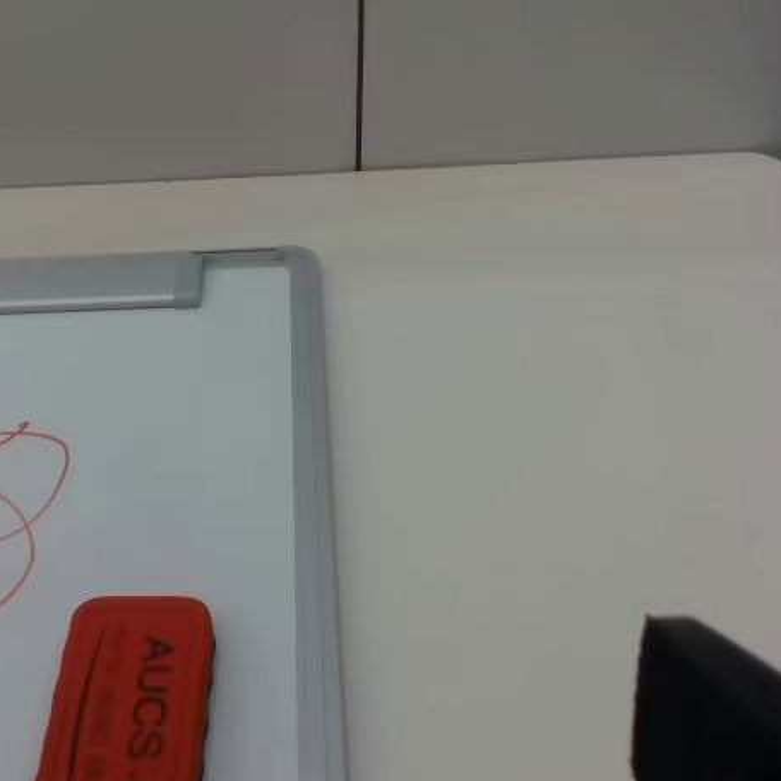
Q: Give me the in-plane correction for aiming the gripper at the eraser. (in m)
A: Left: 0.042 m, down: 0.177 m
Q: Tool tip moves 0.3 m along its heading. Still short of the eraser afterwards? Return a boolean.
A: False
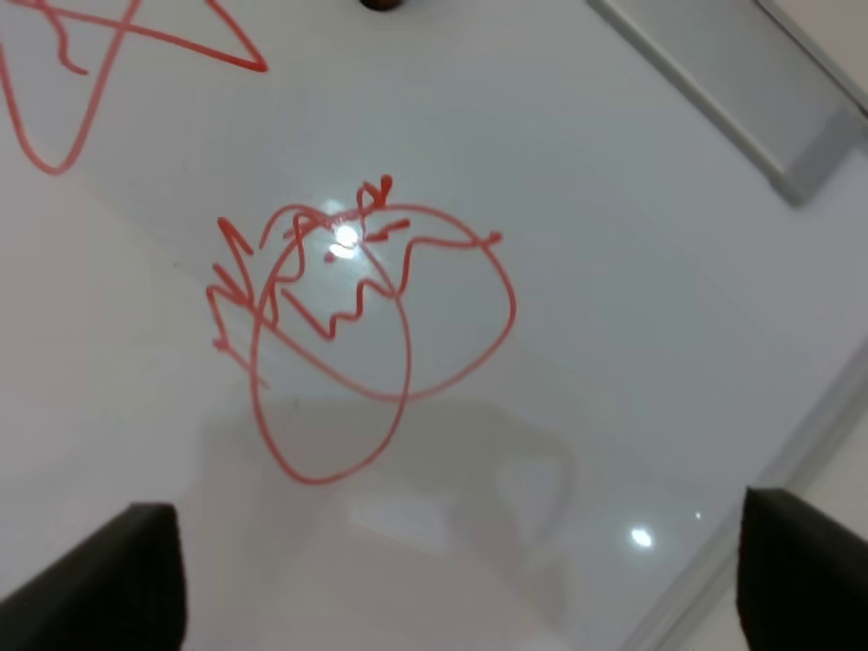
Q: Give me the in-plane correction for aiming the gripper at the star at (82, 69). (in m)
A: Left: 0.116 m, up: 0.046 m
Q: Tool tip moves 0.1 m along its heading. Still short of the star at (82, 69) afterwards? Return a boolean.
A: True
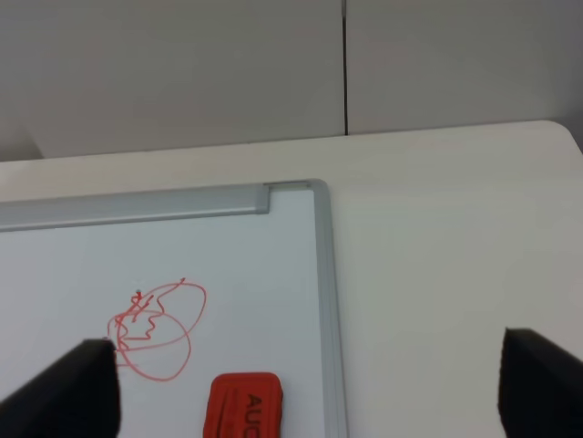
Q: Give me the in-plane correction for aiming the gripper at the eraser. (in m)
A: Left: 0.032 m, down: 0.227 m
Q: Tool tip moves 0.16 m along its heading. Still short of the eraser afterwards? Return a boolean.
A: True
